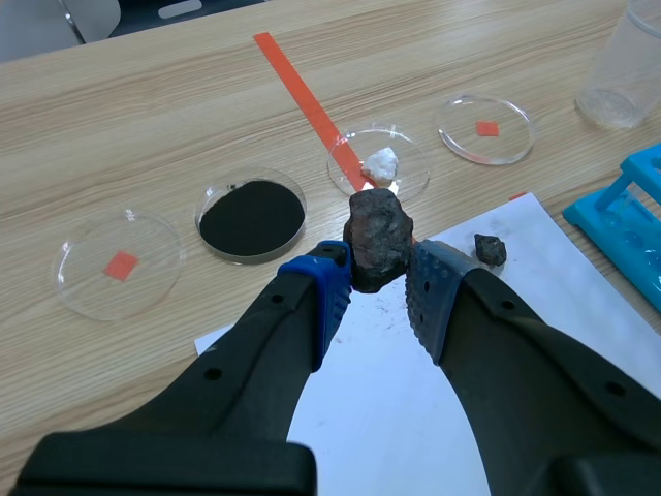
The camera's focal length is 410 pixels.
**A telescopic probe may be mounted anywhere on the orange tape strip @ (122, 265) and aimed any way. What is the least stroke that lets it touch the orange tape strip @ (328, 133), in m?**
0.178

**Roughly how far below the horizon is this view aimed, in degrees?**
58

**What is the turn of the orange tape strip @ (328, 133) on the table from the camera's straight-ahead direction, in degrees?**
28

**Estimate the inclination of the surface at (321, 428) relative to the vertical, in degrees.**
89

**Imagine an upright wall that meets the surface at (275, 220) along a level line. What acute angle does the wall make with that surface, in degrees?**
88

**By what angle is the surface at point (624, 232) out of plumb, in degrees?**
85

